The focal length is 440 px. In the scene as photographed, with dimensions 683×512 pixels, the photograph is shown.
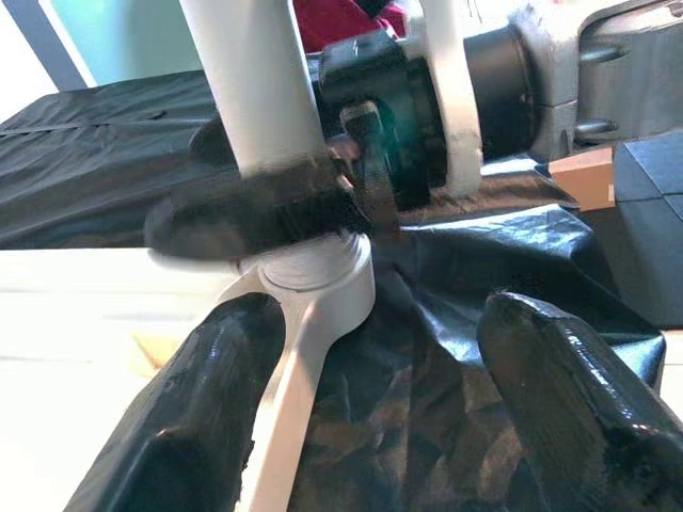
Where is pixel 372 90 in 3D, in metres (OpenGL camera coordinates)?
(0.007, 0.051, -0.131)

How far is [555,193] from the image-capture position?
23.1 cm

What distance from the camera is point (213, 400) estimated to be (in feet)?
0.21

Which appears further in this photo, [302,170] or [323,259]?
[323,259]

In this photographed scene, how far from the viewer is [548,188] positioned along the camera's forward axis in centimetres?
23.4

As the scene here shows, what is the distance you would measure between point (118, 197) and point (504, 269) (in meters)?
0.27

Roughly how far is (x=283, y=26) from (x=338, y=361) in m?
0.13

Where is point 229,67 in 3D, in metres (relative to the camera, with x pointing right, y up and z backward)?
(-0.037, 0.060, -0.137)

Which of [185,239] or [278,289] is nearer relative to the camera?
[185,239]

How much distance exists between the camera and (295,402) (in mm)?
152

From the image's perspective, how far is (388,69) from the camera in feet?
0.42

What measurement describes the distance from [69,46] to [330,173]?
0.72m

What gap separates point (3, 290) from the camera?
9.26 inches

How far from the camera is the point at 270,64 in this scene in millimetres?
135

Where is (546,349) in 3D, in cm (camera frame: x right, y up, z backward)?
(3.3, -1.5, -7.4)

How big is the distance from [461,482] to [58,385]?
166 mm

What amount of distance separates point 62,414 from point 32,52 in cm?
64.3

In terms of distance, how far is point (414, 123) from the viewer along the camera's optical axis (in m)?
0.13

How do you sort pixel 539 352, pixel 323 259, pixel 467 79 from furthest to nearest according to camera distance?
pixel 323 259
pixel 467 79
pixel 539 352

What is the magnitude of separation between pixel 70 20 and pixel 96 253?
621 mm

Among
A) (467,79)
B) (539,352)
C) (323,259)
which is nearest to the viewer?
(539,352)

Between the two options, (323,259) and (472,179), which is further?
(323,259)

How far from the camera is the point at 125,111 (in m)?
0.47
